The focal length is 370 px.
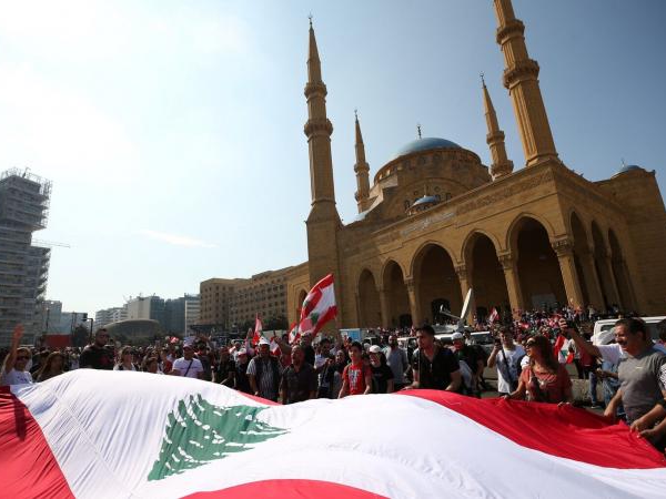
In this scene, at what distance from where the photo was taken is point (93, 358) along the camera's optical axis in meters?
6.16

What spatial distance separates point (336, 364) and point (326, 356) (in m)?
1.48

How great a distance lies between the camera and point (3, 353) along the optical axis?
10.0 meters

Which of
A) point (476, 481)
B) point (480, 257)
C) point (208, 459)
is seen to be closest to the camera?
point (476, 481)

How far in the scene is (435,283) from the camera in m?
27.8

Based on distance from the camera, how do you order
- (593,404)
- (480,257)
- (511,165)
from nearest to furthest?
(593,404)
(480,257)
(511,165)

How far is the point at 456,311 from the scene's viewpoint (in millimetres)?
26257

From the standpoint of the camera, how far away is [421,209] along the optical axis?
28.8 metres

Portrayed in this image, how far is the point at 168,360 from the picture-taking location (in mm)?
9988

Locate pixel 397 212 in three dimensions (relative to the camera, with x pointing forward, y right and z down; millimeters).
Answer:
(33424, 5873, -3344)

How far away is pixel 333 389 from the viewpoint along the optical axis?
709 centimetres

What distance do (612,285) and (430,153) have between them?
2003 cm

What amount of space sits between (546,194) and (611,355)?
15648 mm

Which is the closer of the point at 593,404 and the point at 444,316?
the point at 593,404

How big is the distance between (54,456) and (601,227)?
24.1m

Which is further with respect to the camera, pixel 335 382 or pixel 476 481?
pixel 335 382

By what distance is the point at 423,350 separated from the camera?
4.50 m

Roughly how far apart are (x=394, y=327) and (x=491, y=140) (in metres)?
20.6

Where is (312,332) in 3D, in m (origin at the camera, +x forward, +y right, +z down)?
(8.95, -0.48, 1.97)

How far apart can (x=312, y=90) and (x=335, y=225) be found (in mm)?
11151

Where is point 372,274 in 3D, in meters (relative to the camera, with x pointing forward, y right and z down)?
(27.98, 2.99, 1.87)

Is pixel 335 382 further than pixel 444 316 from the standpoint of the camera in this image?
No

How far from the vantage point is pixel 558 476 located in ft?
6.81
